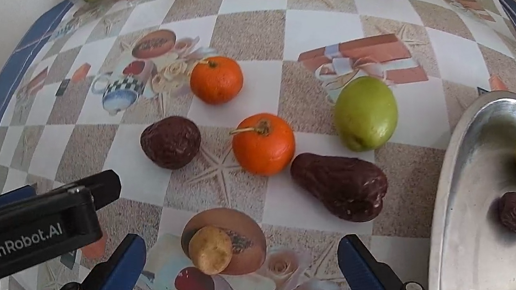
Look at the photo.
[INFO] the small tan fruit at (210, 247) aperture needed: 2.3 cm.
